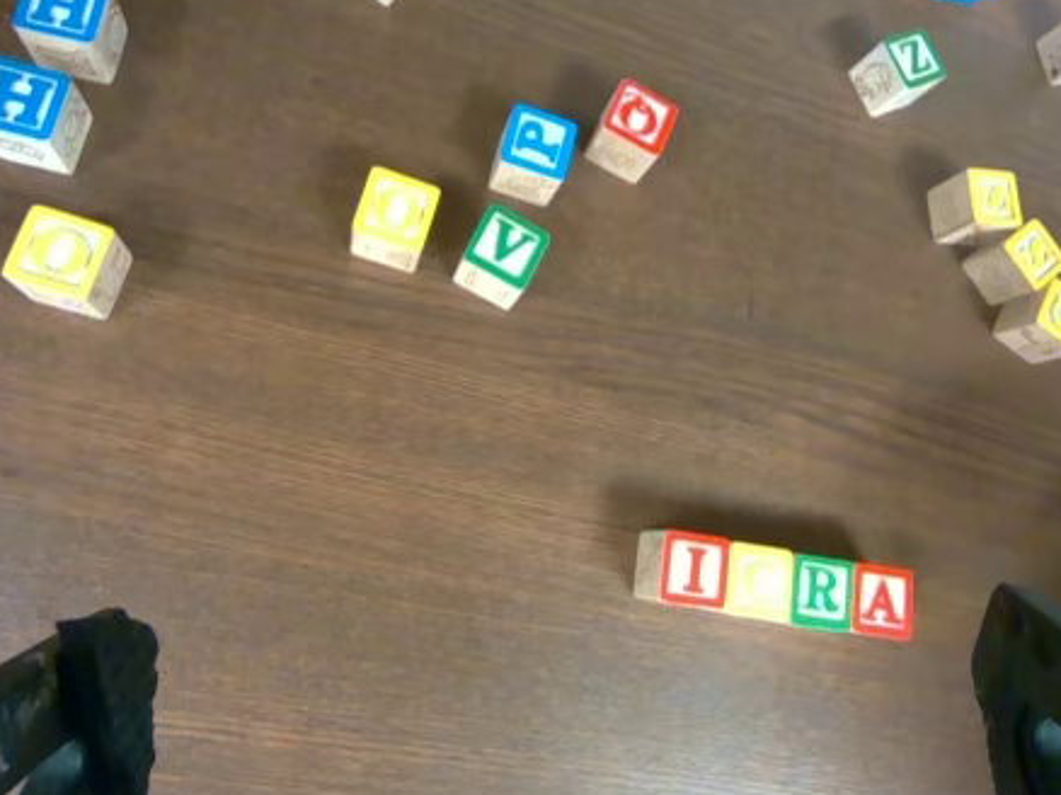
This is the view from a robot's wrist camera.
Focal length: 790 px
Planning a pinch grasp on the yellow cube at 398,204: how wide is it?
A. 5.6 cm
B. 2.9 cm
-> B.
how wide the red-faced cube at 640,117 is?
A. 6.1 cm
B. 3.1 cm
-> B.
